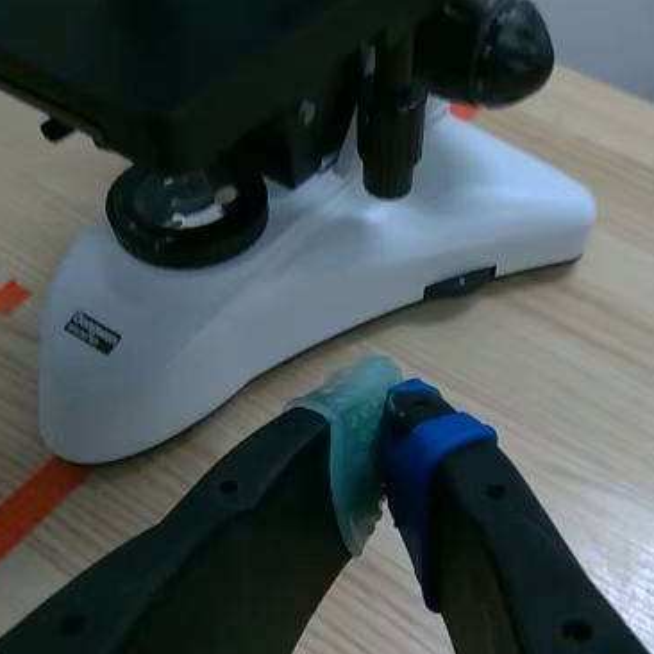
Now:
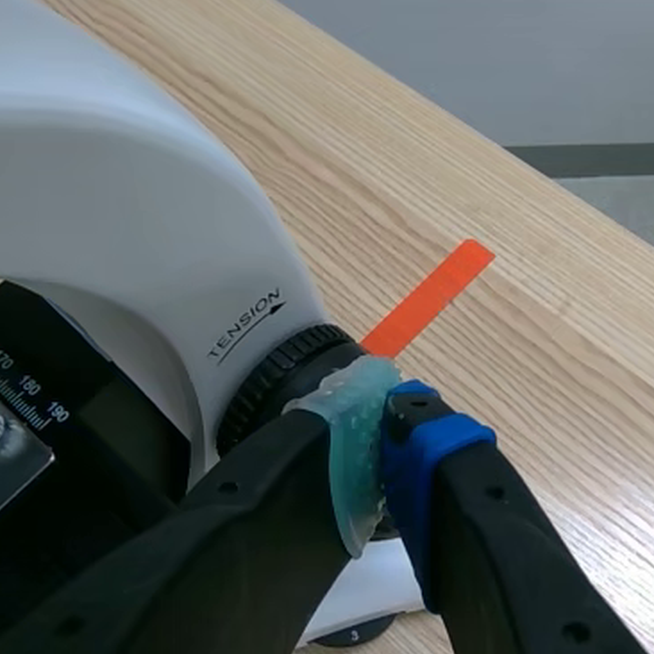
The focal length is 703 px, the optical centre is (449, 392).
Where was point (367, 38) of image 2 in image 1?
hidden
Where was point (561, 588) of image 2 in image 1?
on the gripper
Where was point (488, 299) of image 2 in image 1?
[501, 114]
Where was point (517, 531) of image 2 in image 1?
on the gripper
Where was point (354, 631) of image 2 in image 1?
[465, 279]
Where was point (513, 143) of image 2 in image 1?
hidden
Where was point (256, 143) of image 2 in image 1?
hidden
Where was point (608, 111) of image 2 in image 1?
hidden
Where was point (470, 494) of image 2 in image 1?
on the gripper
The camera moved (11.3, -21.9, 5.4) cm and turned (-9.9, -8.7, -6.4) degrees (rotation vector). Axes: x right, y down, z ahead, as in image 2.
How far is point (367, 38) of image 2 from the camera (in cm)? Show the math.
Match in image 1: hidden, so can't triangulate
Depth ≈ 104.6 cm
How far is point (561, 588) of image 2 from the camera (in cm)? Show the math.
Match in image 1: it moves with the camera, so can't triangulate
Depth ≈ 7.4 cm
